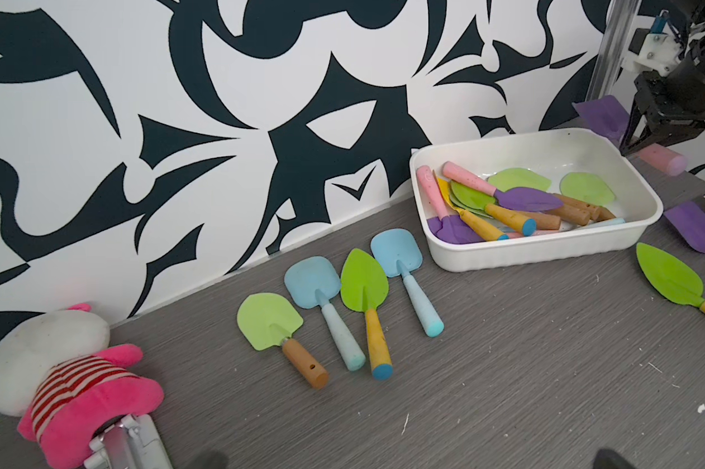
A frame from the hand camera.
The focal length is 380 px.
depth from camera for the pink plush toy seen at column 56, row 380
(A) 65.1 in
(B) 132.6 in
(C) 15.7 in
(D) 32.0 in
C
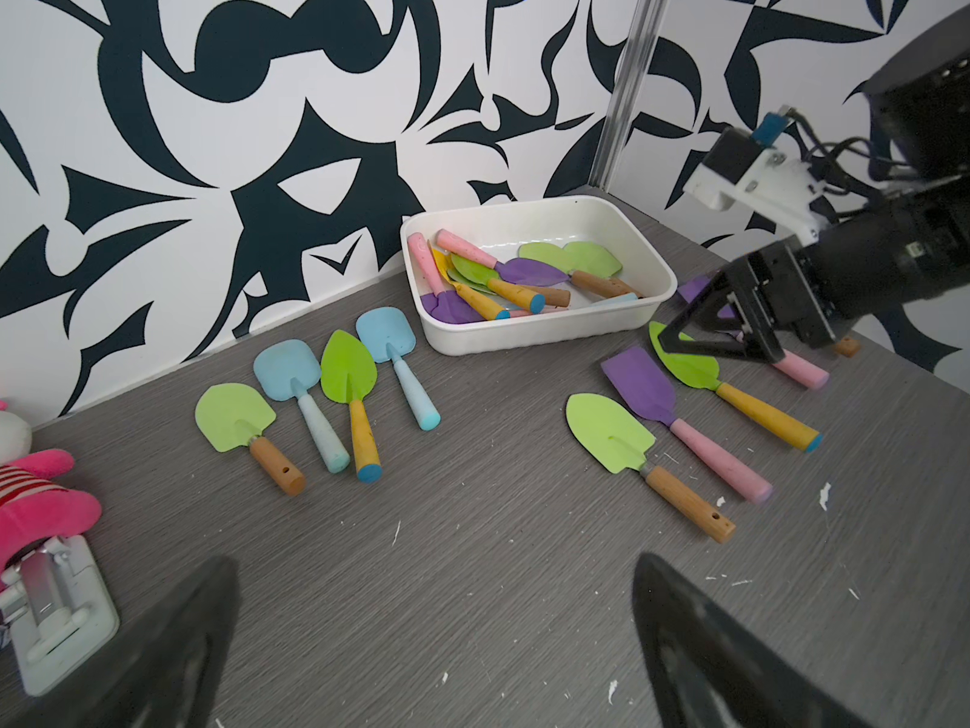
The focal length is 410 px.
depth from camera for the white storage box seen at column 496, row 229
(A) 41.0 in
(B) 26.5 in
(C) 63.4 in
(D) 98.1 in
B
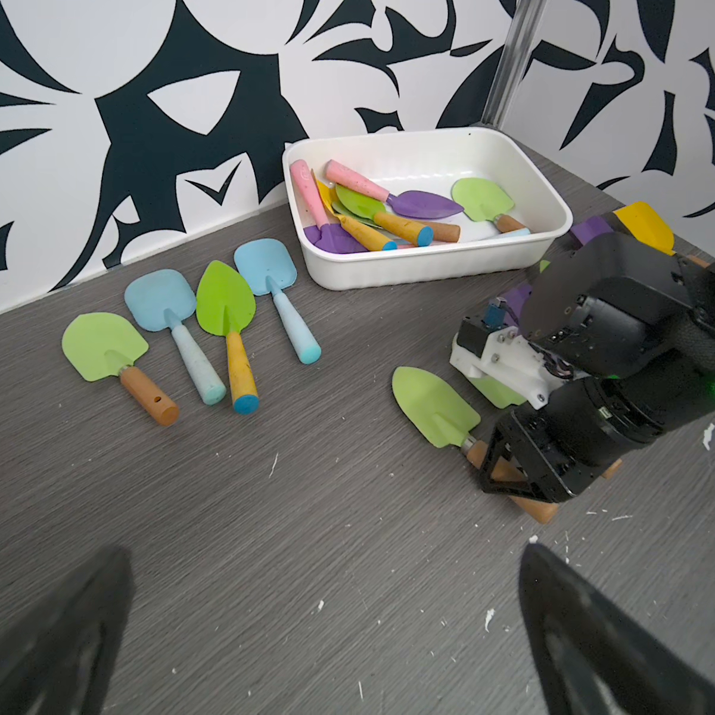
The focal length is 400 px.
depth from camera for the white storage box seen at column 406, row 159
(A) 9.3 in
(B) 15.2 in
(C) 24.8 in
C
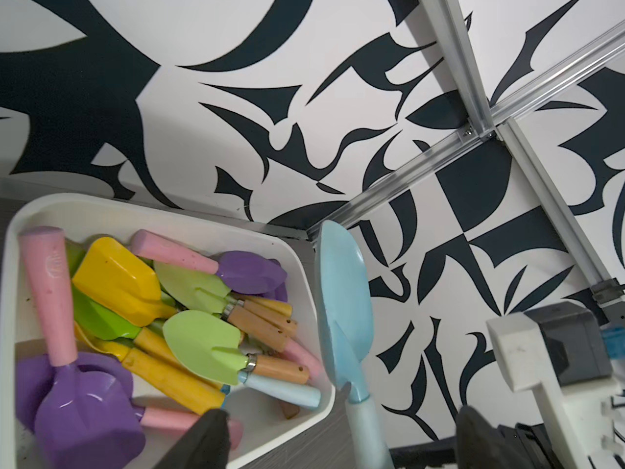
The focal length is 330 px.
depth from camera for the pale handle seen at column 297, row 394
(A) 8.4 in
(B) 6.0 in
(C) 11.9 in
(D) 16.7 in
D
